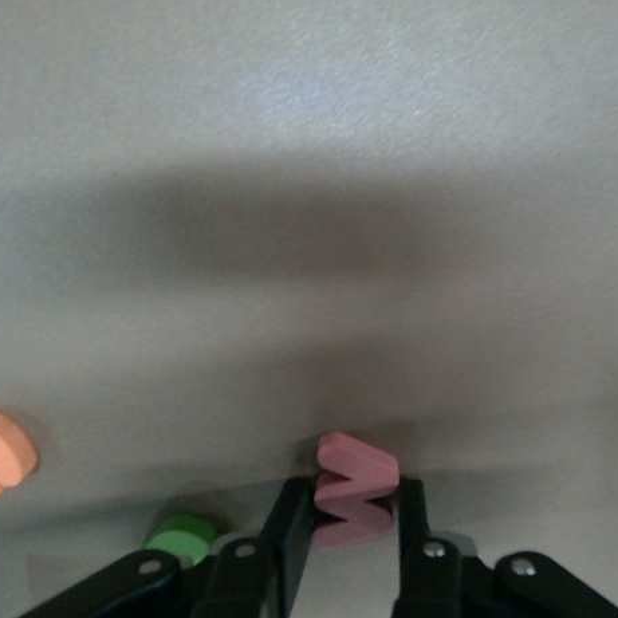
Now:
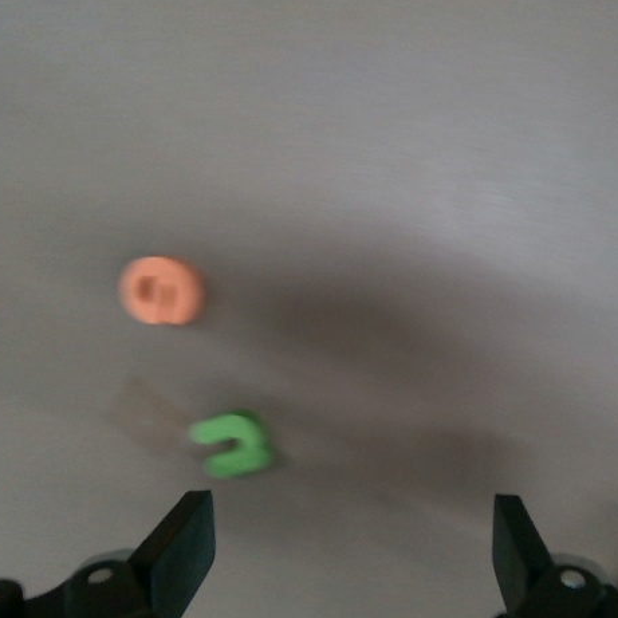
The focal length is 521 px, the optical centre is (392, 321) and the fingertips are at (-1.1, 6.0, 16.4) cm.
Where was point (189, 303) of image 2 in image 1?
[12, 452]
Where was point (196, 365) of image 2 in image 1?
[81, 506]
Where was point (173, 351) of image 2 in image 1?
[45, 510]
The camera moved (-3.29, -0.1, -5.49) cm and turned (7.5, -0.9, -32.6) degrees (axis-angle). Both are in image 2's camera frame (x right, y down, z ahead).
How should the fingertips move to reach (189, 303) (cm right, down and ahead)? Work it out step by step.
Same point in image 1: (12, 452)
Lens distortion: small
Without the rotation = (12, 452) rotated by (-7.5, 0.9, 32.6) degrees = (-10, 293)
Disparity in x = -10 - 189 = -199 px
Pixels from centre = -10 - 392 = -402 px
Depth = (focal length · move right - pixels from centre · move ahead) / disparity = (521 · (-3.29) - (-402) · (-5.49)) / (-199) = (-1714.09 - 2206.98) / (-199) = -3921.07 / (-199) = 19.7 cm
Right of the camera = (x - centre x) · depth / focal length = (189 - 392) · 19.7 / 521 = -7.7 cm
Down from the camera = (y - centre y) · depth / focal length = (303 - 321) · 19.7 / 521 = -0.7 cm
From the fingertips = (right, down, depth) - fingertips = (-7.7, -0.7, 19.7) - (-1.1, 6.0, 16.4) = (-6.6, -6.7, 3.3) cm
If I closed now, would that point be between the fingertips? no
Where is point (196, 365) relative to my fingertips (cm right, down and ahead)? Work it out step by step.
Same point in image 1: (81, 506)
Lens distortion: small
Without the rotation = (81, 506) rotated by (-7.5, 0.9, 32.6) degrees = (12, 376)
Disparity in x = 12 - 196 = -184 px
Pixels from centre = 12 - 392 = -380 px
Depth = (focal length · move right - pixels from centre · move ahead) / disparity = (521 · (-3.29) - (-380) · (-5.49)) / (-184) = (-1714.09 - 2086.2) / (-184) = -3800.29 / (-184) = 20.7 cm
Right of the camera = (x - centre x) · depth / focal length = (196 - 392) · 20.7 / 521 = -7.8 cm
Down from the camera = (y - centre y) · depth / focal length = (365 - 321) · 20.7 / 521 = 1.7 cm
From the fingertips = (right, down, depth) - fingertips = (-7.8, 1.7, 20.7) - (-1.1, 6.0, 16.4) = (-6.7, -4.3, 4.3) cm
If I closed now, would that point be between the fingertips? no
